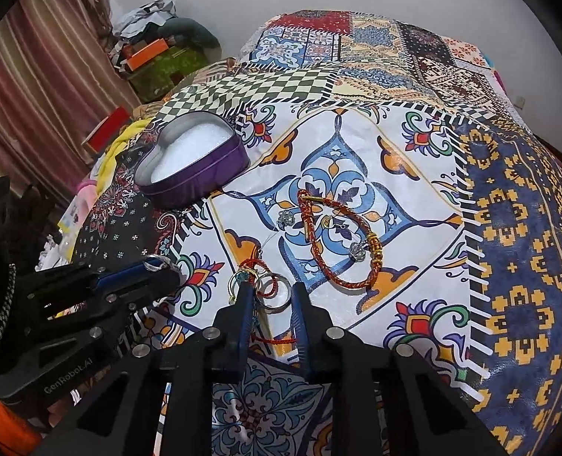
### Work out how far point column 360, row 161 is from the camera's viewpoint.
6.0 inches.

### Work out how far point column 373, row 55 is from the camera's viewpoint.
15.0 inches.

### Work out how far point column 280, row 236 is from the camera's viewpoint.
5.8 inches.

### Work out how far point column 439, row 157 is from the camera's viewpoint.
5.4 inches.

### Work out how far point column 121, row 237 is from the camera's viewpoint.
6.7 inches.

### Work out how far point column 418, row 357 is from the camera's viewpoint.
2.3 inches.

